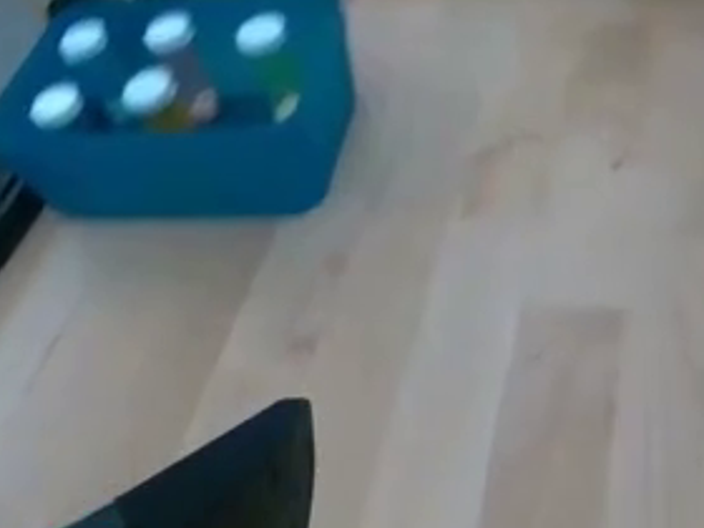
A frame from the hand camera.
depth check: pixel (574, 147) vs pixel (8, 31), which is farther Pixel (8, 31).
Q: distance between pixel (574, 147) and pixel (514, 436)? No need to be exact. ~7 inches.
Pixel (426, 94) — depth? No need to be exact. ~19 inches.
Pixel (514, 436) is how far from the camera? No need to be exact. ~13 inches.
